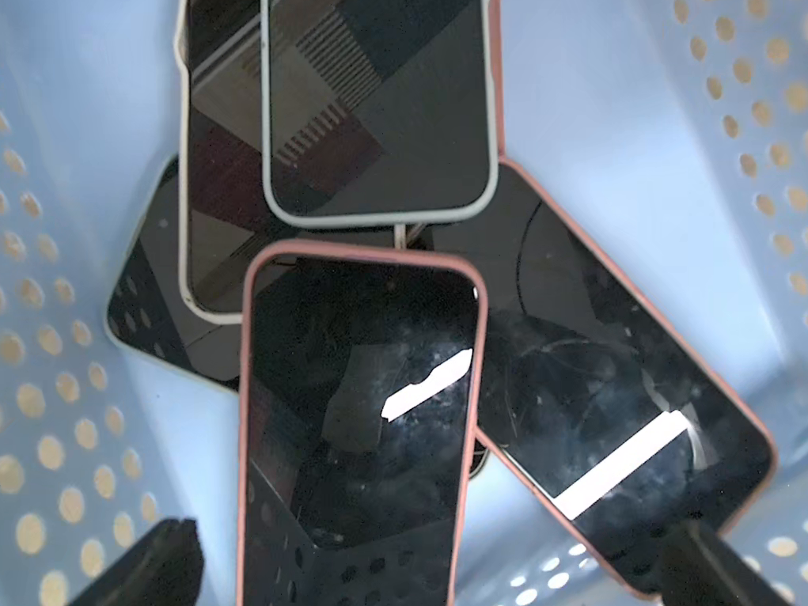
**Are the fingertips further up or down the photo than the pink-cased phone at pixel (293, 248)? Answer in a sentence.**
In the photo, the fingertips appear further down.

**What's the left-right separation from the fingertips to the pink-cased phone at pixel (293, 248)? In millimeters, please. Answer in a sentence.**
Relative to the jaws, the side-to-side position of the pink-cased phone at pixel (293, 248) is 44 mm to the left.

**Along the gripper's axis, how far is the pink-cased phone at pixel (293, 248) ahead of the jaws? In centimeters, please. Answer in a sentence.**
The approach-axis offset between the TCP and the pink-cased phone at pixel (293, 248) is 8.3 cm.

